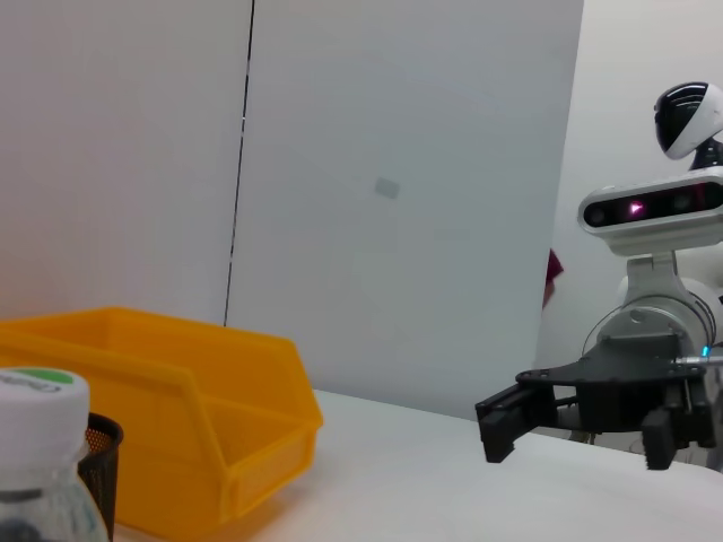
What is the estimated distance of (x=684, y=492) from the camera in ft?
2.095

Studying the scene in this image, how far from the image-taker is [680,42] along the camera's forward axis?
218.2 cm

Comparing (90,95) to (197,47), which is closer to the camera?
(90,95)

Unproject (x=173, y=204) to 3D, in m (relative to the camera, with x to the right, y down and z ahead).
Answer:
(-0.198, -0.076, 0.756)

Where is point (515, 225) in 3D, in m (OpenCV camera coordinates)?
(0.188, -0.057, 0.806)

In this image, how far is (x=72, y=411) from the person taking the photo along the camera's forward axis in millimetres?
177

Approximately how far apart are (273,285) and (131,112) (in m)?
0.296

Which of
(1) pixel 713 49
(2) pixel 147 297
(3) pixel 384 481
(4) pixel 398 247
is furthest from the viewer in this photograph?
(1) pixel 713 49

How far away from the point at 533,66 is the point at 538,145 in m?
0.090

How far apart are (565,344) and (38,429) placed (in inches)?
89.19

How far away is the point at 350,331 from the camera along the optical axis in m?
0.859

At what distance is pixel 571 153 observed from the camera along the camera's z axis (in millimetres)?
2250

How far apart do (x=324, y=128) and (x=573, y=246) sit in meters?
1.590

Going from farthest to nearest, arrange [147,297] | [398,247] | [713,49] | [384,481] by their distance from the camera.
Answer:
[713,49], [398,247], [147,297], [384,481]

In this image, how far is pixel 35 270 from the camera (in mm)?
574

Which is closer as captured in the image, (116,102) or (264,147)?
(116,102)

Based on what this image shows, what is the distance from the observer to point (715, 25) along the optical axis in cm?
216.0

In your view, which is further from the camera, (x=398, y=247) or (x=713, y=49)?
(x=713, y=49)

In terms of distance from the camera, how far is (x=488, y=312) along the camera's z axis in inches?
32.15

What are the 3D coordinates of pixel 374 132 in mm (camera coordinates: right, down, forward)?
(25, -173, 840)

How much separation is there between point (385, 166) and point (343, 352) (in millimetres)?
237

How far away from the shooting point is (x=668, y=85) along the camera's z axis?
85.98 inches
